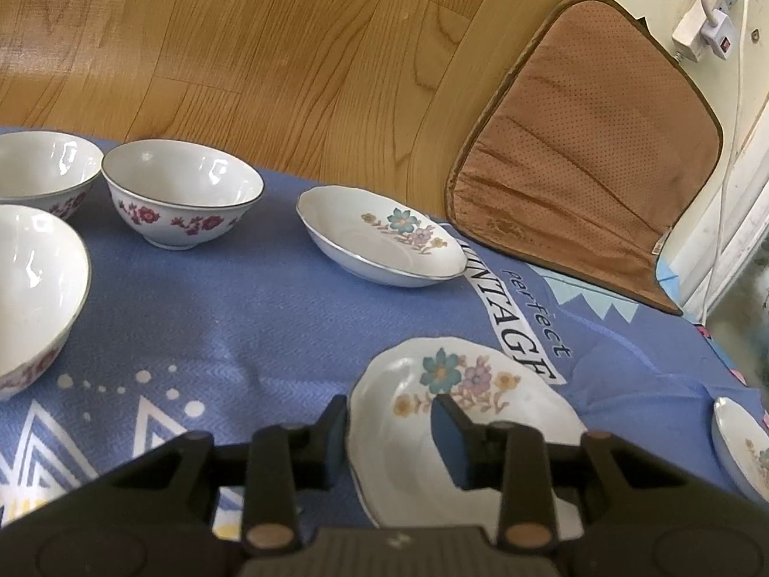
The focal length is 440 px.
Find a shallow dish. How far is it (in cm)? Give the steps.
Position in the image: (373, 236)
Edge pixels: (298, 200), (455, 277)
Apparent span = sqrt((455 - 298)**2 + (277 - 200)**2) = 175 px
True span ~ 11.0 cm
Depth = focal length * true span / apparent span = 440 * 11.0 / 175 = 27.7 cm
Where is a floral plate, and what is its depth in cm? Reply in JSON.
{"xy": [405, 486], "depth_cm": 14.7}
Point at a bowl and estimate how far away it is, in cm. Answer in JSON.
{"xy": [207, 187], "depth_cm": 22.7}
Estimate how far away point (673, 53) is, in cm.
38.2
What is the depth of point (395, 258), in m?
0.29
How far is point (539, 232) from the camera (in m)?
0.46
